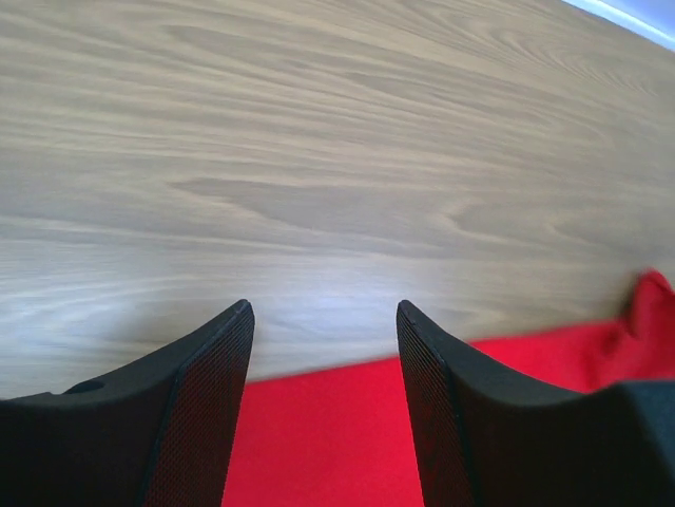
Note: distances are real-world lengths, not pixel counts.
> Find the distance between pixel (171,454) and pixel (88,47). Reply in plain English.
About 22.7 centimeters.
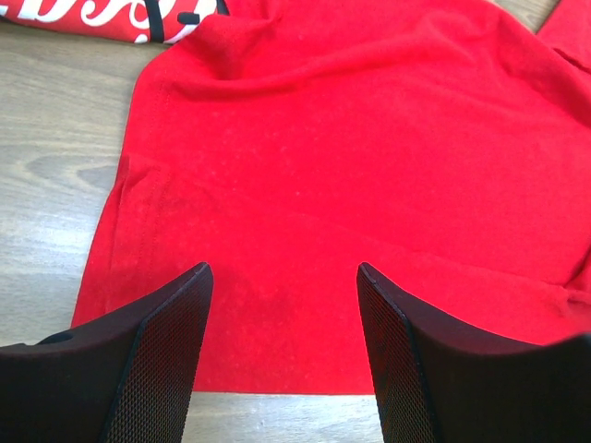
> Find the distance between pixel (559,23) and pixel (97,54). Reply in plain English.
About 43.8 centimeters.
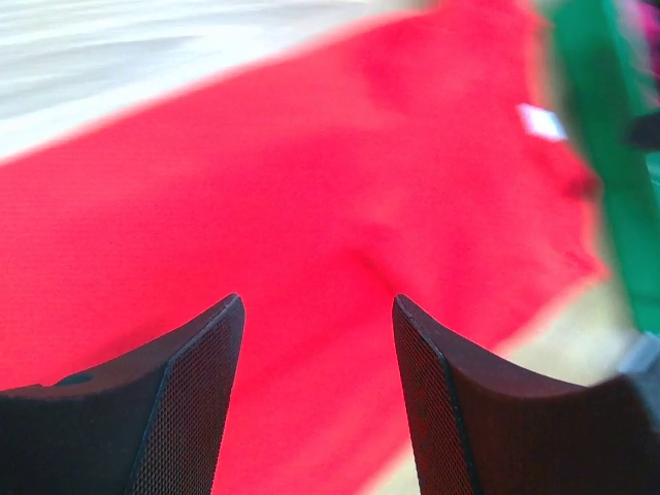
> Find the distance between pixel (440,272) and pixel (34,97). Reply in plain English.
About 24.7 centimeters.
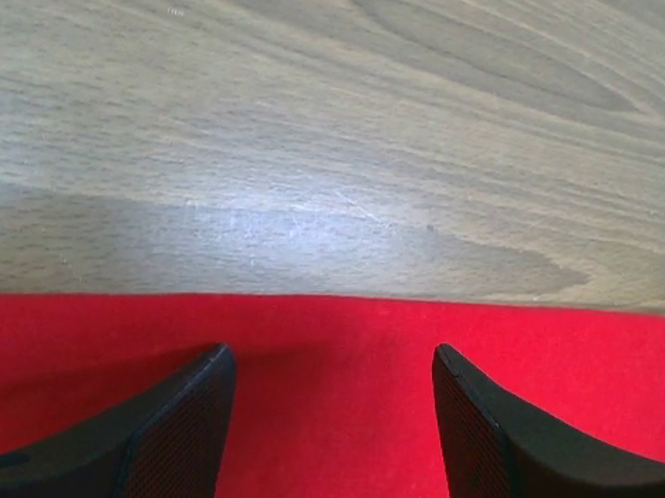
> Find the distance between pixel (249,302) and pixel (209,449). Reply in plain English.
About 4.6 centimeters.
